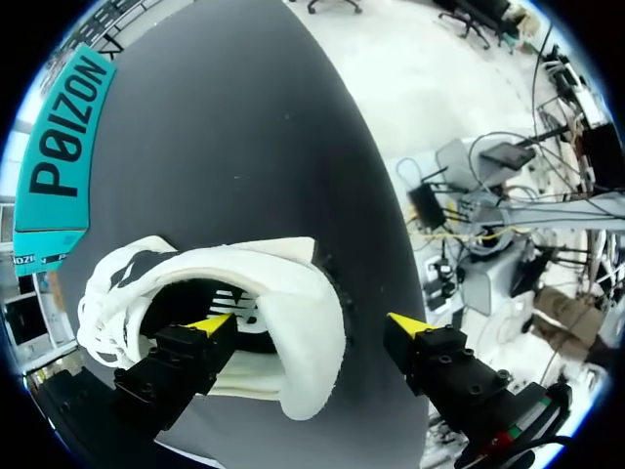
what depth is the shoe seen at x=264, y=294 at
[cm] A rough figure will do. About 8 centimeters.
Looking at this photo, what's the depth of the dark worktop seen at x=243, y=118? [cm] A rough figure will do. Approximately 16 centimeters.
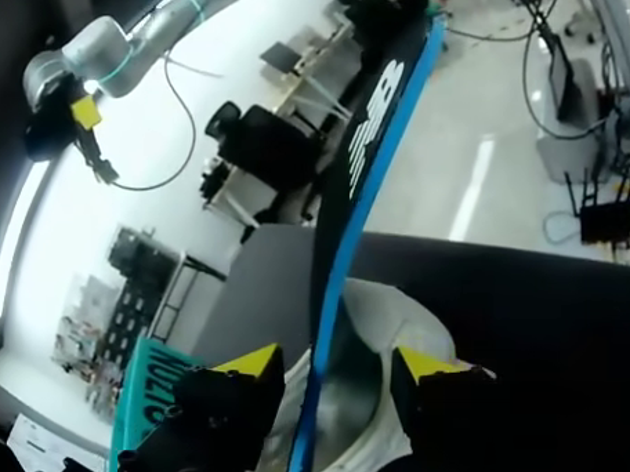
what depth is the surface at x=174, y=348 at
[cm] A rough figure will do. About 278 centimeters.
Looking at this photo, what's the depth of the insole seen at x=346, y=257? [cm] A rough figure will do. Approximately 9 centimeters.
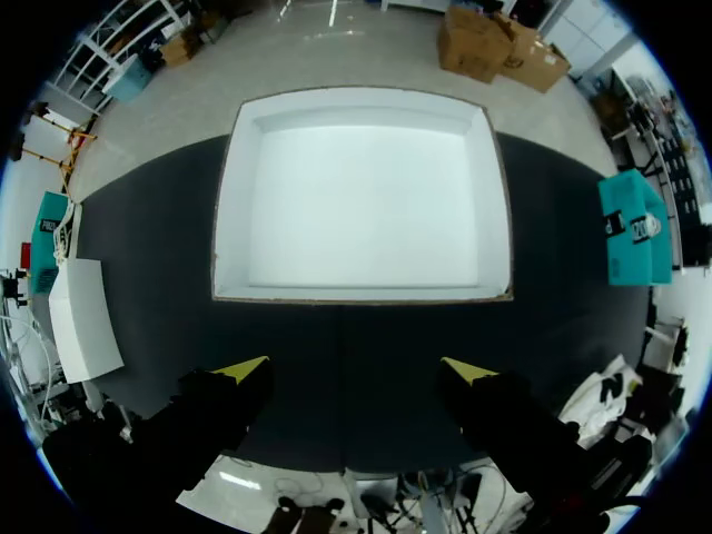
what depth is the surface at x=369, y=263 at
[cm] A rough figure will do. About 35 centimeters.
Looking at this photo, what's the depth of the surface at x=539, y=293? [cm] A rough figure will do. Approximately 35 centimeters.
